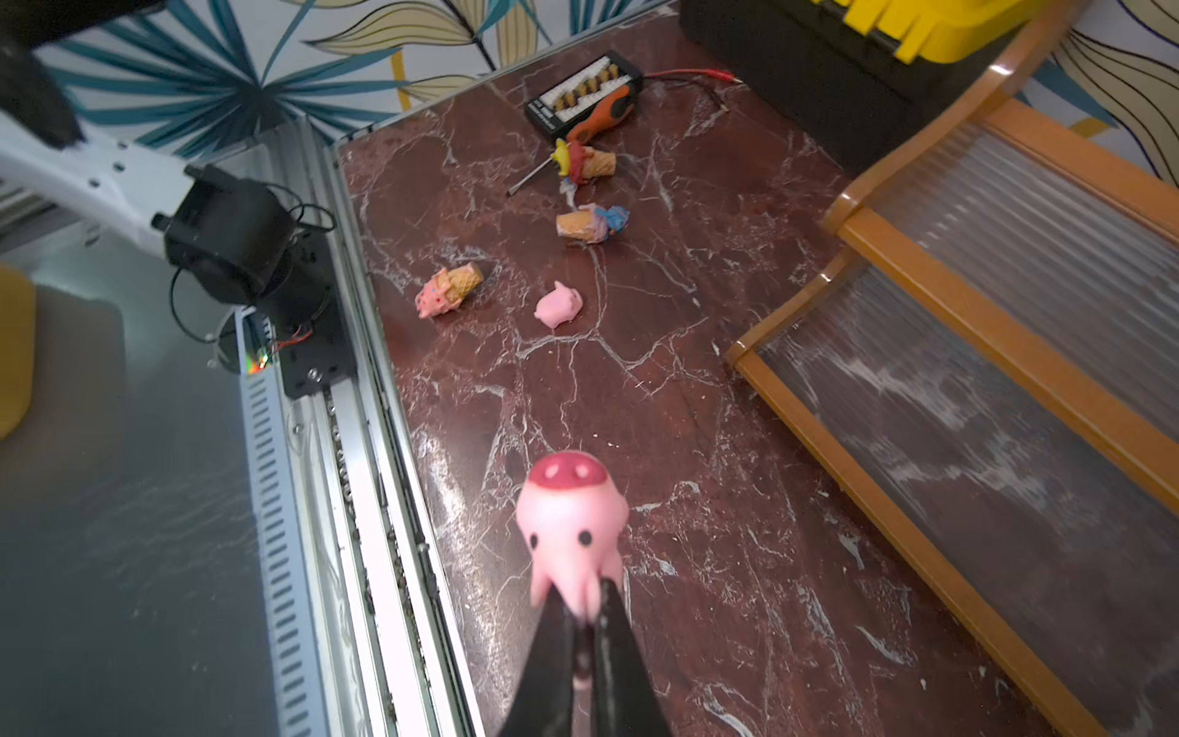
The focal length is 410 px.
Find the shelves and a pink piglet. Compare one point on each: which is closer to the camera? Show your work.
Shelves: pixel (995, 338), depth ≈ 20.6 cm
Pink piglet: pixel (571, 518), depth ≈ 8.3 cm
Compare the depths: 8.3 < 20.6
Answer: pink piglet
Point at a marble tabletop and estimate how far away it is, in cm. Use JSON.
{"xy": [701, 287], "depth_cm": 42.0}
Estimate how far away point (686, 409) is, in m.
0.38
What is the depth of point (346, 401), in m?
0.41
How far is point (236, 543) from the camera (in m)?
0.37
